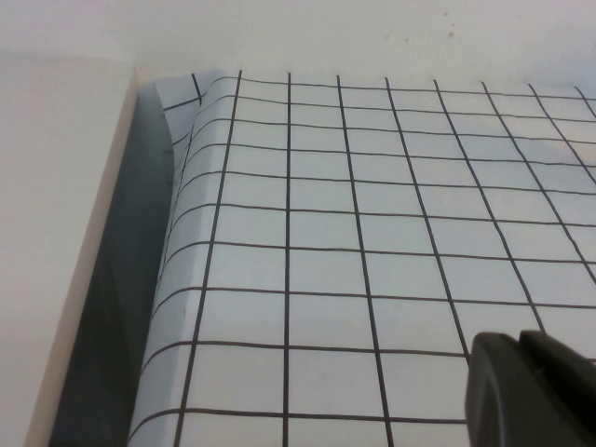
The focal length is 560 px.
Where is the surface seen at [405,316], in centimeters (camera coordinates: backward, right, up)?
(-34.0, 6.7, -5.1)

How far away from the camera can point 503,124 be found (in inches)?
21.21

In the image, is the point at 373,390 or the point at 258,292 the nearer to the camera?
the point at 373,390

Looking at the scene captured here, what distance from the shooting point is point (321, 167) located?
0.463 meters

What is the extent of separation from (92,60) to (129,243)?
227 mm

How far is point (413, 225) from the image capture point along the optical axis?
40.8 cm

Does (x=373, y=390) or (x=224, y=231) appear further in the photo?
(x=224, y=231)

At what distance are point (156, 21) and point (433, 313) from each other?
0.408 metres

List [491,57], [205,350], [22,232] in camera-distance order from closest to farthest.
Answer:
[205,350] < [22,232] < [491,57]

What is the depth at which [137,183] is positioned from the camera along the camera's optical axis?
666 millimetres

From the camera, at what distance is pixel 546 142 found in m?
0.517

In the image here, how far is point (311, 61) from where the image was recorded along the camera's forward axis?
1.956 ft

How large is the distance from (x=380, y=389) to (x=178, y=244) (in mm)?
171

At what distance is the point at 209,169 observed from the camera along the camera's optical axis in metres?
0.452

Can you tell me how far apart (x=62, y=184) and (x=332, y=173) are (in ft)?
0.683

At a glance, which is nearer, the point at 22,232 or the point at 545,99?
the point at 22,232

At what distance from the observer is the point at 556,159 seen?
0.494m

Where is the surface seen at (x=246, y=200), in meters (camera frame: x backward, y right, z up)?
(-0.418, -0.036, 0.023)

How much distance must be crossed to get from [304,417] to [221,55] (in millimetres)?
422

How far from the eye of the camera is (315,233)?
1.292ft

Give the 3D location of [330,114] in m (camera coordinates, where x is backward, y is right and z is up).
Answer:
(-0.538, 0.034, 0.112)

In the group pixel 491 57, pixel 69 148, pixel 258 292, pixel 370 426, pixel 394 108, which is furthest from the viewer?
pixel 491 57

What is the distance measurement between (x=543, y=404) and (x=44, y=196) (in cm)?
40.0
